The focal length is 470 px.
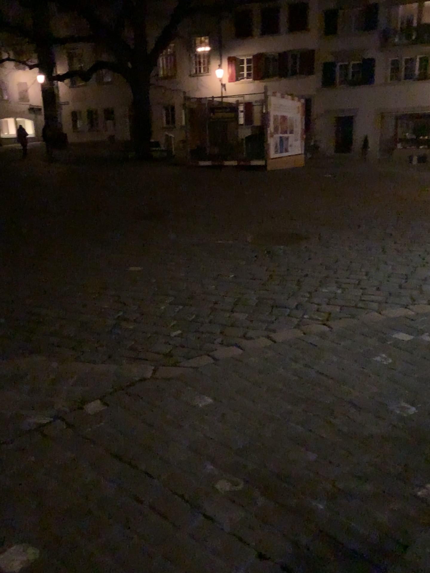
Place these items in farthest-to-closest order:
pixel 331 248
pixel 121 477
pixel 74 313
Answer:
pixel 331 248 > pixel 74 313 > pixel 121 477

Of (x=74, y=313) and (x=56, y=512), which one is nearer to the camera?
(x=56, y=512)

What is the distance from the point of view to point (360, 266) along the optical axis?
4.33 m

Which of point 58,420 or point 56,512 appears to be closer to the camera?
point 56,512

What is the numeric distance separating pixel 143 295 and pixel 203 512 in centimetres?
241

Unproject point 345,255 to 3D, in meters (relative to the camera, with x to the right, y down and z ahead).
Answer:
(1.29, -0.25, 4.70)

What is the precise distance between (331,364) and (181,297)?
1.52m

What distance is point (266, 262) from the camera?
4.62 metres

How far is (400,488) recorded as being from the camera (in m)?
1.64

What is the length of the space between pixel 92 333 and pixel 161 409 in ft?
3.68

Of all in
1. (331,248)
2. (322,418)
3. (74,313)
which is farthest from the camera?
(331,248)

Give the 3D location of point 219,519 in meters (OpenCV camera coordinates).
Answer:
(0.02, 0.77, 1.53)

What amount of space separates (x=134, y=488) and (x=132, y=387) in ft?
2.57

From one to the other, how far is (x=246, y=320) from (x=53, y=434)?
156cm

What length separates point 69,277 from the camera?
4.33 metres

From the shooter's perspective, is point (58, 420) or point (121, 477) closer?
point (121, 477)

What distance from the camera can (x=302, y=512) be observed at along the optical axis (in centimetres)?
154

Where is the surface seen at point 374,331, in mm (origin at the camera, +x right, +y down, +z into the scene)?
(993, 317, 2949)

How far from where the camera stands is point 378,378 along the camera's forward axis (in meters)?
2.37

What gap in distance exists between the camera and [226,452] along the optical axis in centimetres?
187

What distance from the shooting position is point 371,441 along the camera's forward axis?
1.90 meters

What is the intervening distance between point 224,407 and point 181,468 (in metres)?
0.46

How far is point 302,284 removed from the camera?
3.94 meters
